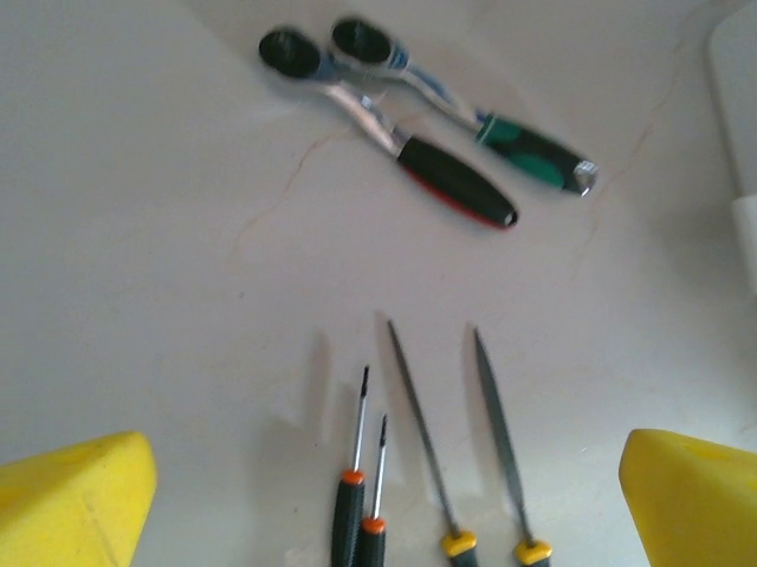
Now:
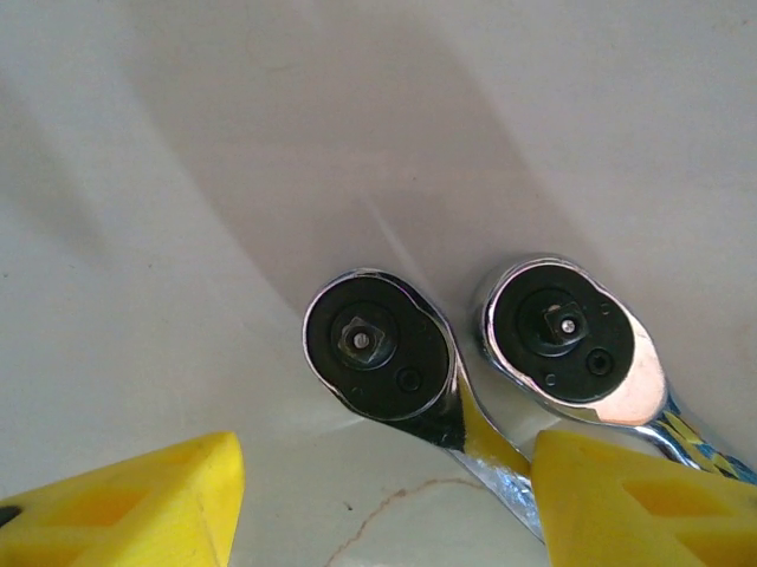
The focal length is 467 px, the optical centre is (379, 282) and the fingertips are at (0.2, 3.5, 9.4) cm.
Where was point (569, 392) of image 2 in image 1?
[369, 59]
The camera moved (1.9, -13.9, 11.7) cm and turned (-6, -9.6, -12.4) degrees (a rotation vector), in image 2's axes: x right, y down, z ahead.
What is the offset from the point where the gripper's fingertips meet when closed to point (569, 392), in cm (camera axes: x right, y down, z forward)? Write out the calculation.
Same point in image 1: (369, 59)
Lens distortion: small
With the camera's turn undone = (369, 59) rotated by (6, 9.6, 12.4) degrees = (507, 3)
Disparity in y = 3 - 392 = -389 px
Pixels from centre = 3 - 282 = -279 px
Depth = (focal length × move down - pixels from centre × move ahead) / disparity = (467 × (-13.9) - (-279) × 11.7) / (-389) = (-6491.3 - (-3264.3)) / (-389) = -3227 / (-389) = 8.3 cm
Right of the camera = (x - centre x) × depth / focal length = (569 - 379) × 8.3 / 467 = 3.4 cm
Down from the camera = (y - centre y) × depth / focal length = (392 - 282) × 8.3 / 467 = 2.0 cm
From the fingertips = (right, down, depth) - fingertips = (3.4, 2.0, 8.3) - (0.2, 3.5, 9.4) = (3.2, -1.5, -1.1) cm
Between the fingers? maybe
